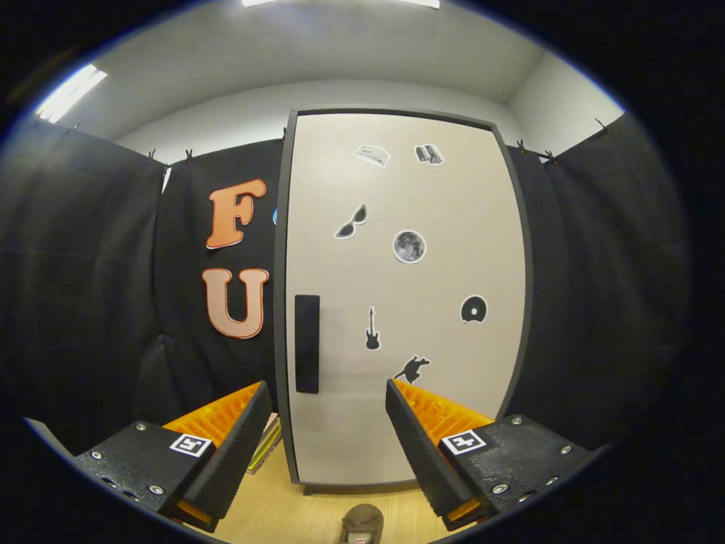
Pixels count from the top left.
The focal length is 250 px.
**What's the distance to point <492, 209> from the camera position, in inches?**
~14.1 in

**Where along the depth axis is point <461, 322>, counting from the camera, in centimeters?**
~35.4 cm

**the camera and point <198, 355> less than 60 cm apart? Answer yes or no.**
no

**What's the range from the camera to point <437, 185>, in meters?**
~0.357 m

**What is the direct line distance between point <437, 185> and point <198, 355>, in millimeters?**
~1074 mm

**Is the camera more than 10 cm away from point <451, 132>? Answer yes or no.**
yes

